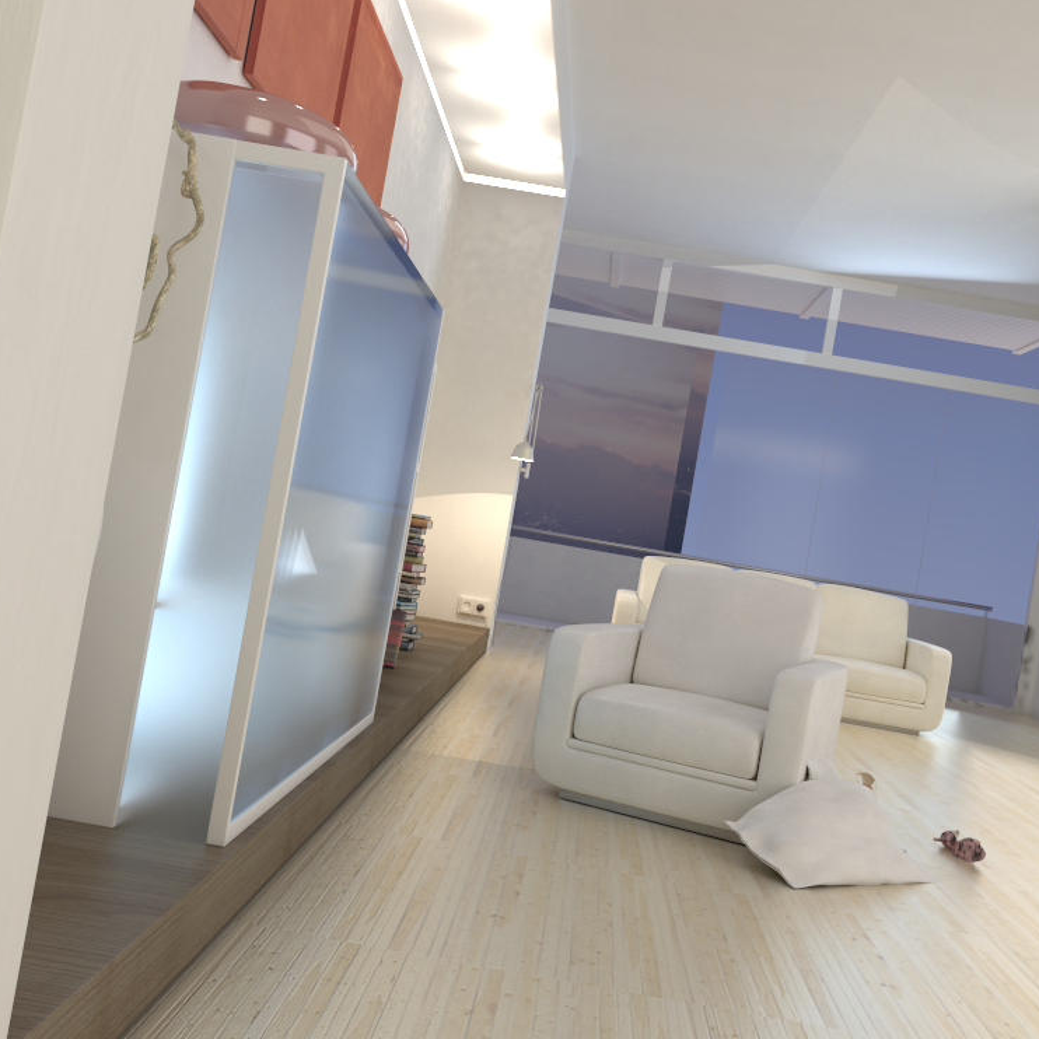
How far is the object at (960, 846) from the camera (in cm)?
441.4
